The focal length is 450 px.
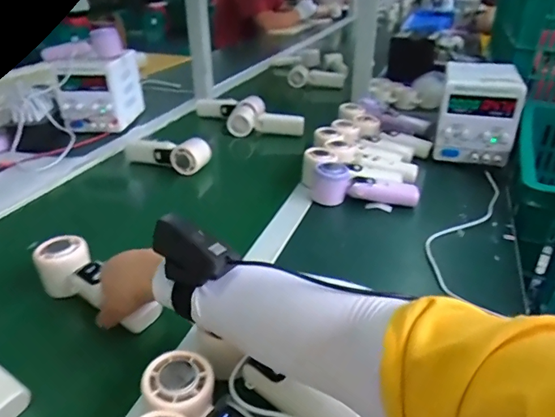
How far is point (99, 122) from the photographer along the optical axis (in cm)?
97.6

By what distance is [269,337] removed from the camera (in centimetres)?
33.0

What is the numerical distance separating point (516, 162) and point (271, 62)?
1.080 meters

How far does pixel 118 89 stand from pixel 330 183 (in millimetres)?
561

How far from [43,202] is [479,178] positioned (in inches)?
37.46

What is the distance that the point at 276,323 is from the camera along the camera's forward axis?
325 mm

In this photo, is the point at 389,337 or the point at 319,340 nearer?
the point at 389,337

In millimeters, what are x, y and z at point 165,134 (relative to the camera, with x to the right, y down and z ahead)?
(-290, -190, 1151)

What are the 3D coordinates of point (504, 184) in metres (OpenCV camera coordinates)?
(0.380, -0.039, 0.746)

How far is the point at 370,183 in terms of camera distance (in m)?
0.689

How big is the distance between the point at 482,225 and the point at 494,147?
8.22 inches

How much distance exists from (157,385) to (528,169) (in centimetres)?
83.5

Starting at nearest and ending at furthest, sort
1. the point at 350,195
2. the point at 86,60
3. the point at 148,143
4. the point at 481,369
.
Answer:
the point at 481,369 → the point at 350,195 → the point at 148,143 → the point at 86,60

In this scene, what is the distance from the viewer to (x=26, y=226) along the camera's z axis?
3.444 feet

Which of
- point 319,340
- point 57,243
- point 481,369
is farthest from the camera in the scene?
point 57,243

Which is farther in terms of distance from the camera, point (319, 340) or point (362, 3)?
point (362, 3)

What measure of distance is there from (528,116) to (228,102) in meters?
0.661

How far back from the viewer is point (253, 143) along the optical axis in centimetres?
101.4

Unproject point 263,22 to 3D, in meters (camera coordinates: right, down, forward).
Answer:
(-0.085, -1.089, 2.614)

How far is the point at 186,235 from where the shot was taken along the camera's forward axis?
346mm

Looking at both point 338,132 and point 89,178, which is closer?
point 338,132

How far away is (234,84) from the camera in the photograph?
72.78 inches

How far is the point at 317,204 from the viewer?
27.81 inches
